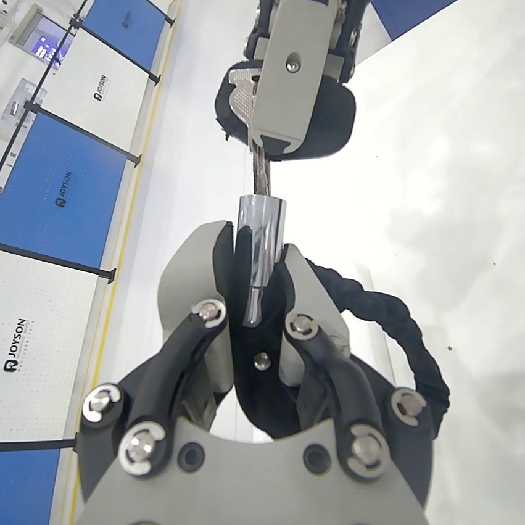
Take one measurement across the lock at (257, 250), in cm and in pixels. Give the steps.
True span ≈ 4.9 cm
Edges: (251, 325), (263, 194)
Span in pixels = √((263 - 251)² + (325 - 194)²) = 132 px
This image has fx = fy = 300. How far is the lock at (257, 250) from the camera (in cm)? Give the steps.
Depth = focal length · true span / span in pixels = 300 · 4.9 / 132 = 11.1 cm
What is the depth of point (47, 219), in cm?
270.4
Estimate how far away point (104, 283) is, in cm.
293.0
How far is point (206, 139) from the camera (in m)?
2.351
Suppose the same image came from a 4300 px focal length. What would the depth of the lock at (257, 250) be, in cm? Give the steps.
Depth = focal length · true span / span in pixels = 4300 · 4.9 / 132 = 159.6 cm
